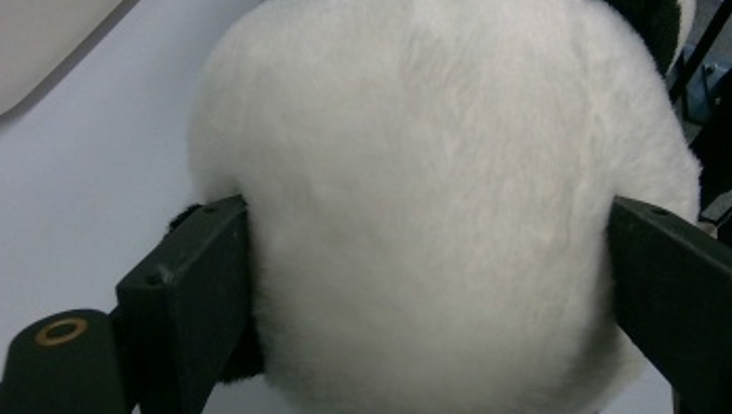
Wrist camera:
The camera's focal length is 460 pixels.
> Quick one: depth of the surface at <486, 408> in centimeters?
About 7.4 cm
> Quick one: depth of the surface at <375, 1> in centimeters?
About 8.0 cm
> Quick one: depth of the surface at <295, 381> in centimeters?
About 8.4 cm
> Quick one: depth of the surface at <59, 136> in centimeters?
About 19.9 cm
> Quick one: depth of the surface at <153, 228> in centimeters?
About 18.4 cm
